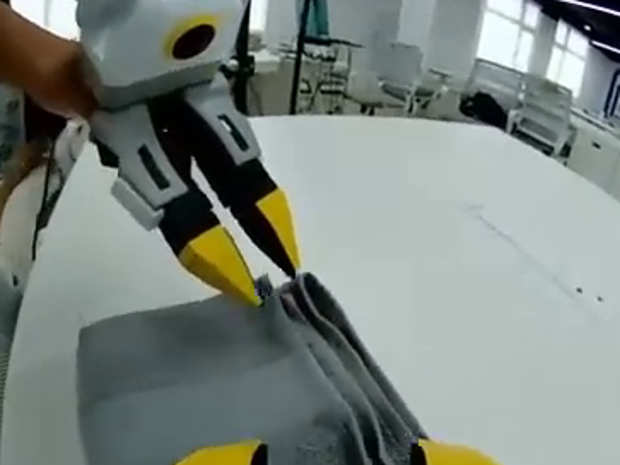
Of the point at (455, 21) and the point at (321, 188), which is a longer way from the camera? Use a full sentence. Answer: Of the pair the point at (455, 21) and the point at (321, 188), the one farther out is the point at (455, 21).
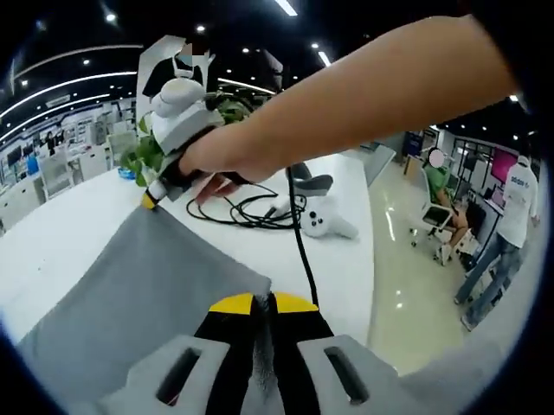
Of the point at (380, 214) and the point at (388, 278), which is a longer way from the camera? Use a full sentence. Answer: Of the pair the point at (380, 214) and the point at (388, 278), the one farther out is the point at (380, 214).
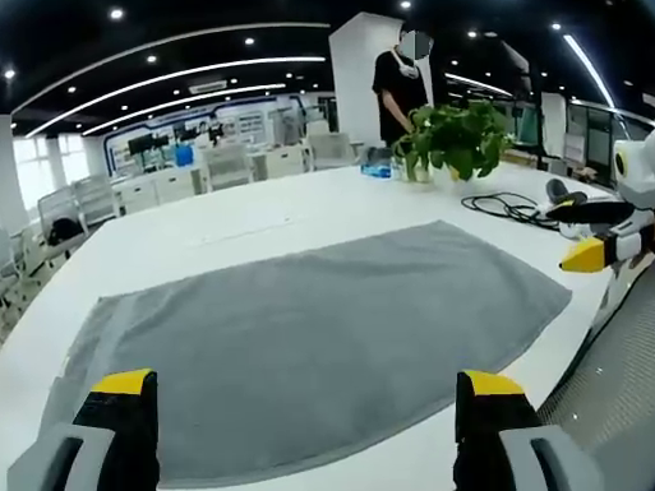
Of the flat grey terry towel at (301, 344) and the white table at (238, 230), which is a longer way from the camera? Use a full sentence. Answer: Of the pair the flat grey terry towel at (301, 344) and the white table at (238, 230), the one farther out is the white table.
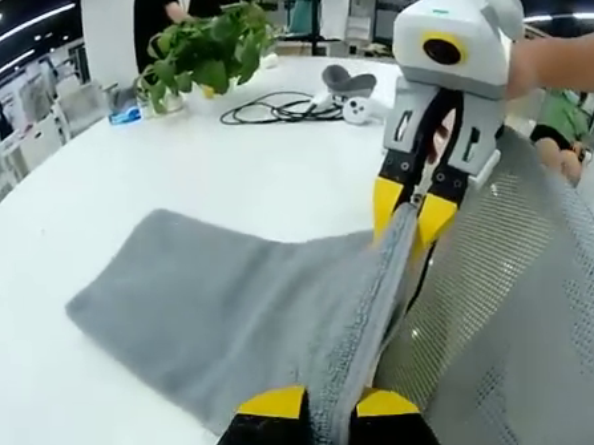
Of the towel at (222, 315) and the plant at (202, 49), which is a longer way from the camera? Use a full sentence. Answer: Of the pair the towel at (222, 315) and the plant at (202, 49), the one farther out is the plant.
